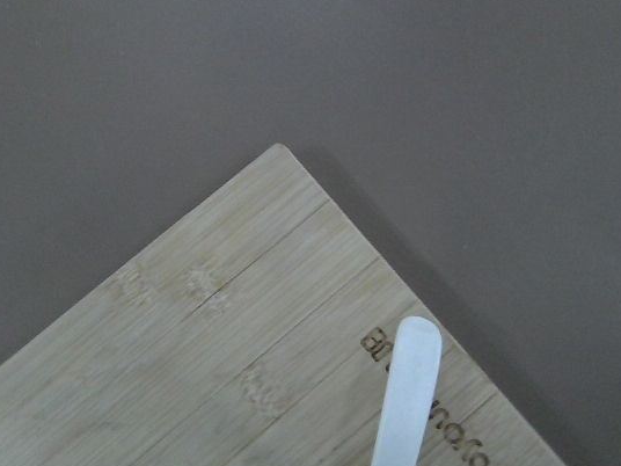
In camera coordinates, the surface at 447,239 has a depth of 9 inches.
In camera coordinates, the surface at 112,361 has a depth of 8 inches.
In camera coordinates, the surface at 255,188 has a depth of 9 inches.
